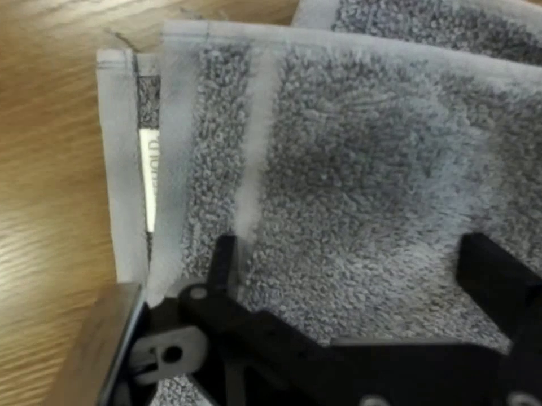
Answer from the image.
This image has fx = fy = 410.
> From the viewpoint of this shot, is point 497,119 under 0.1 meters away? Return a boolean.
False
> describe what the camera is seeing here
A black gripper is positioned over a folded grey towel on a wood-grain surface, with part of another grey cloth at the top edge.
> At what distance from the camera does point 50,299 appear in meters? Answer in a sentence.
In this image, the depth of point 50,299 is roughly 0.176 meters.
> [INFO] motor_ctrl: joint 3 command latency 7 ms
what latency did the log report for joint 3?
The log reported 7 ms.
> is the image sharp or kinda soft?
It's a bit soft and blurry overall, especially around the gripper parts in the foreground.
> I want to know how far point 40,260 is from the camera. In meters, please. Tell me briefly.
The photo places point 40,260 at a depth of 0.171 meters.
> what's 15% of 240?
15% of 240 is 36.
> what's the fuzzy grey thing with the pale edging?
It's a folded grey terry cloth, like a towel or washcloth.
